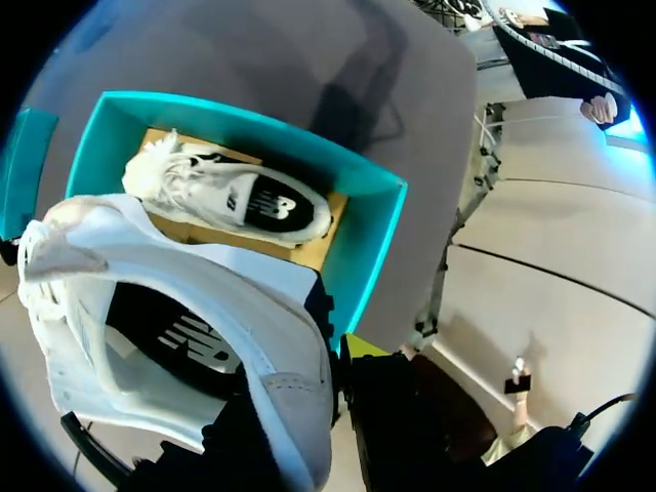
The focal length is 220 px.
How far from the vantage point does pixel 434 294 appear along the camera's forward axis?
55.57 inches

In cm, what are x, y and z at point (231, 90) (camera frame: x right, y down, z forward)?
(-14.9, -25.1, 24.6)

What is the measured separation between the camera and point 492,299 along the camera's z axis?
875mm

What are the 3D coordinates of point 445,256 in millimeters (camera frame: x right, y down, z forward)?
(793, 38, 1293)

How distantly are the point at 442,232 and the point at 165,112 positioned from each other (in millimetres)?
495

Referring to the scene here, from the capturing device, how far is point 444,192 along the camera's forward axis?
38.1cm

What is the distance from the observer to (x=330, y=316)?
0.838ft

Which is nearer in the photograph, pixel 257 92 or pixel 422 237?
pixel 257 92

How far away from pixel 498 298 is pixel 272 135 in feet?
3.922

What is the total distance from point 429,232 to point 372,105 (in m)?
0.261

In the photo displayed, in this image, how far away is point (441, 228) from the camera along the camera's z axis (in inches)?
15.55

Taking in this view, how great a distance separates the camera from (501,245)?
889mm

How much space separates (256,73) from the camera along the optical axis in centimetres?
24.9

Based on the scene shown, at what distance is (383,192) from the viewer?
0.747ft

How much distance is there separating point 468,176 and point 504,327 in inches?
43.81

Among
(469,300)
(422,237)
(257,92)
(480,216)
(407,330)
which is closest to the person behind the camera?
(257,92)

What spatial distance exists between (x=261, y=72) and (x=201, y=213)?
25.9 cm

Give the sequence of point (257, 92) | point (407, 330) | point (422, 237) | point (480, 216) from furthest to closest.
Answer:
point (480, 216), point (407, 330), point (422, 237), point (257, 92)

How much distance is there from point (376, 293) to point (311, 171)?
241 millimetres

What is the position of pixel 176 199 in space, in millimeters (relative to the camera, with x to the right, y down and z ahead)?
(-157, -54, 184)

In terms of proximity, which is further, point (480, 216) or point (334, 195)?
point (480, 216)

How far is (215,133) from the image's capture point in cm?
20.9

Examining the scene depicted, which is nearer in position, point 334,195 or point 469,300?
point 334,195
